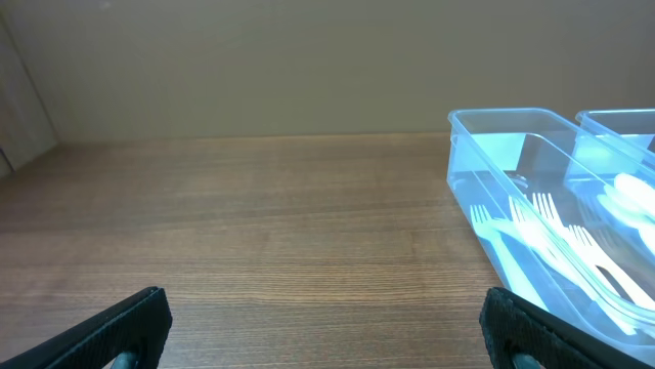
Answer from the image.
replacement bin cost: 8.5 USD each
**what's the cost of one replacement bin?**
One replacement bin costs 8.5 USD.

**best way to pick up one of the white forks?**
Grip a single fork lightly by its handle and lift it straight up so it clears the bin wall and doesn't drag the others along.

**I'd like to know which is nearer the camera: the plain wall at pixel column 307, row 62 or pixel column 301, row 308. Tell me briefly.**
I'd say pixel column 301, row 308.

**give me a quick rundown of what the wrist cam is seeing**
A brown wood-grain surface fills most of the view, with a plain greyish wall behind it. On the right are clear bluish plastic bins, with white plastic forks in the nearer one and what look like white spoons further right. Two dark gripper fingers show at the bottom corners.

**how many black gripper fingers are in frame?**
Two

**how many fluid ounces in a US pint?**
There are 16 US fluid ounces in a US pint.

